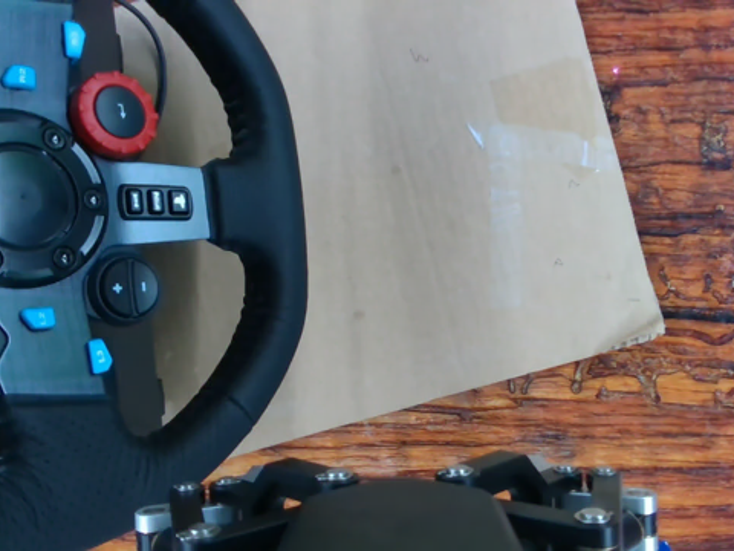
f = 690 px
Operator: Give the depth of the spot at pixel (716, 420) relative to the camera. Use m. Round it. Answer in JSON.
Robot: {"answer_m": 0.44}
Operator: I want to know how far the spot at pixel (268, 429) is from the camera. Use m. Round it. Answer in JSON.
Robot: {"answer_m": 0.44}
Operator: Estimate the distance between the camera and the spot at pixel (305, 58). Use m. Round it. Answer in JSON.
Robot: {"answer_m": 0.44}
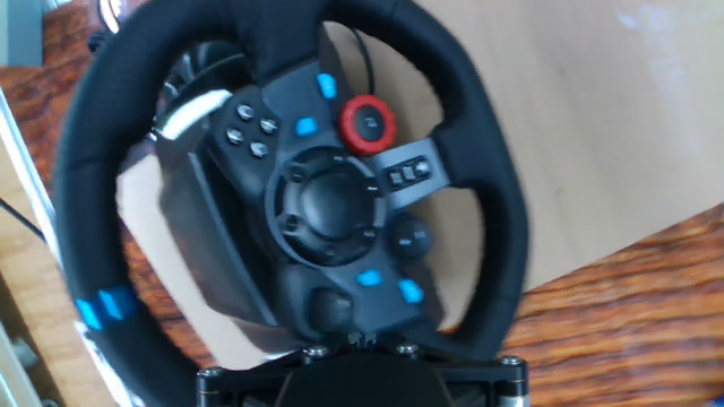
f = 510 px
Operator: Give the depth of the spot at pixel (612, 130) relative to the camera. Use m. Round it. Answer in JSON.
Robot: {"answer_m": 0.39}
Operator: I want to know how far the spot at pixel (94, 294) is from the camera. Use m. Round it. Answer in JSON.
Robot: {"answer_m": 0.22}
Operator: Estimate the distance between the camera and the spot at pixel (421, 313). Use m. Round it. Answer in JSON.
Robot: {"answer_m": 0.30}
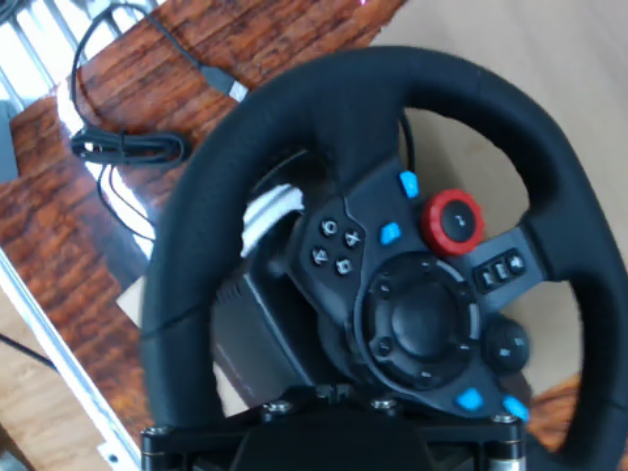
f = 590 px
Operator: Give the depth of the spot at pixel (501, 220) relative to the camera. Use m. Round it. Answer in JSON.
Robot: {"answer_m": 0.42}
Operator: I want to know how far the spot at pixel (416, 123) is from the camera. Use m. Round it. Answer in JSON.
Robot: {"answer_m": 0.42}
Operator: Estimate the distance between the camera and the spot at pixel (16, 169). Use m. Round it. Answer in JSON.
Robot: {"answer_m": 0.54}
